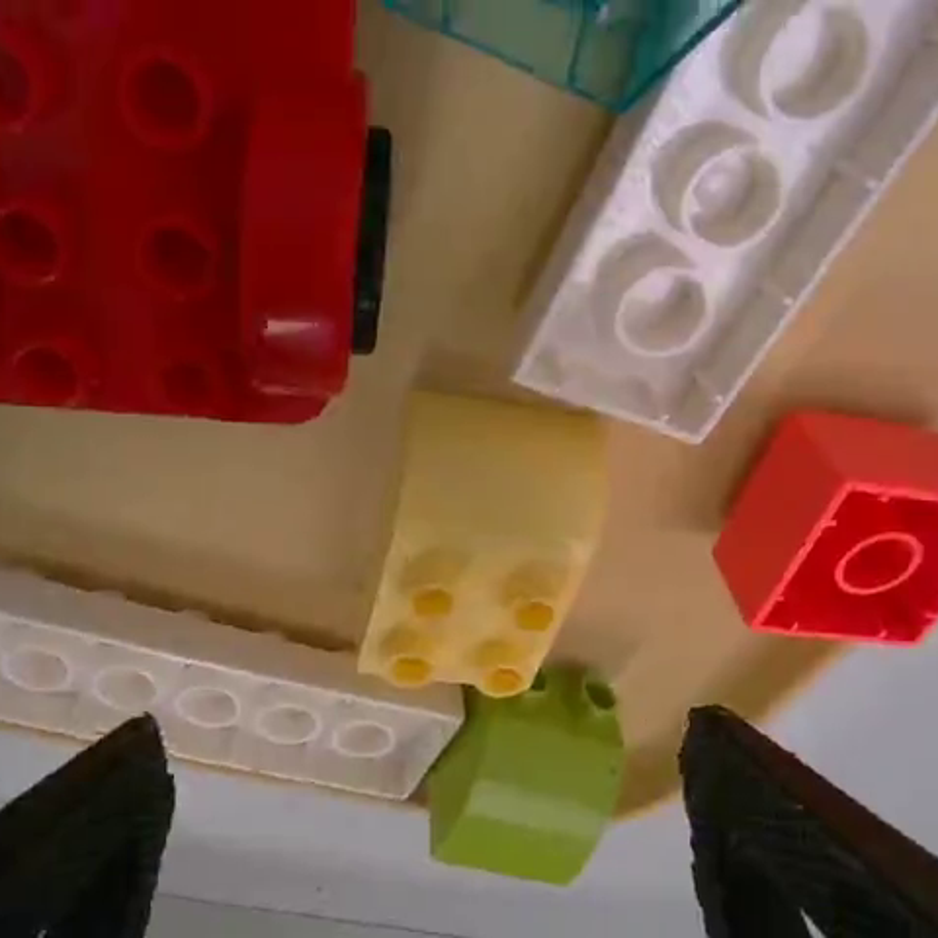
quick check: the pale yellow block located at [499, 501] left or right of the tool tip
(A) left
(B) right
B
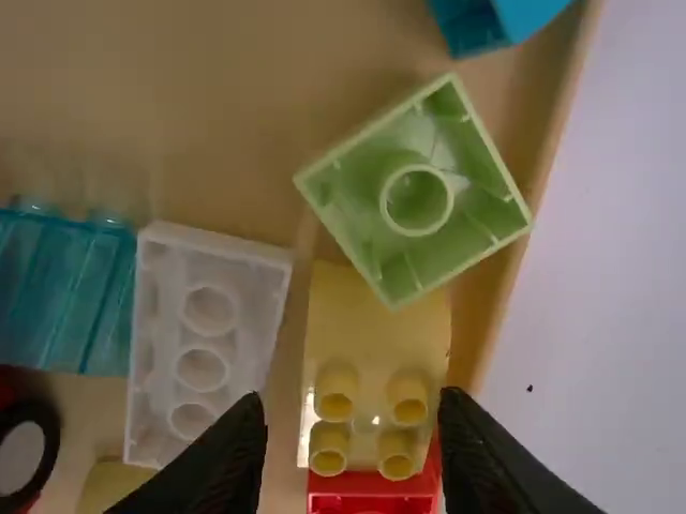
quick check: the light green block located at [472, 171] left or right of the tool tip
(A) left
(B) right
B
